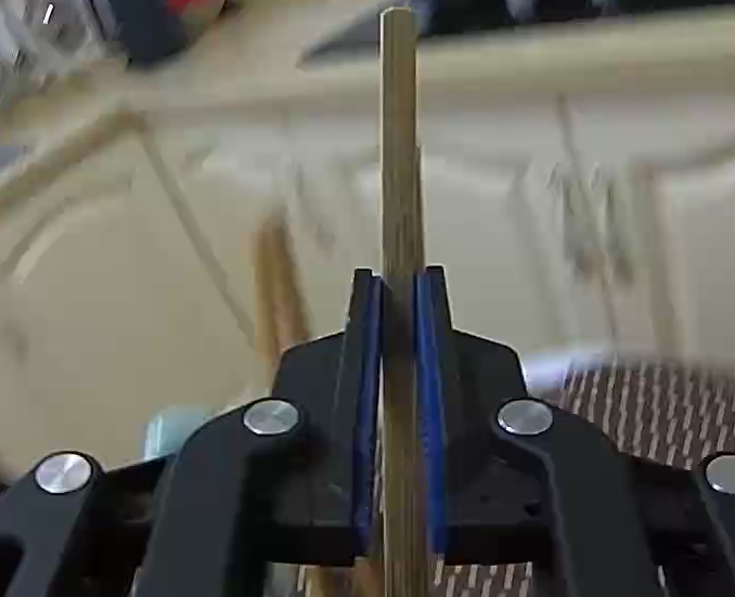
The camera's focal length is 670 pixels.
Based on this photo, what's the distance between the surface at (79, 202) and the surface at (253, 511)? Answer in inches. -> 44.1 inches
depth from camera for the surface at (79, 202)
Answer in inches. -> 42.1 inches
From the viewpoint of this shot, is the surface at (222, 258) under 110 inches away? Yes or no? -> yes
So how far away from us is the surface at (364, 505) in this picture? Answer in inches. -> 2.9 inches
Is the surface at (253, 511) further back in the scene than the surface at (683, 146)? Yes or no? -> no
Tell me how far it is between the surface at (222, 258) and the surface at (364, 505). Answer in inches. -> 47.5 inches
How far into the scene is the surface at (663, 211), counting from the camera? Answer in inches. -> 23.5 inches
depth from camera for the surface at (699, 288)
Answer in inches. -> 24.9 inches
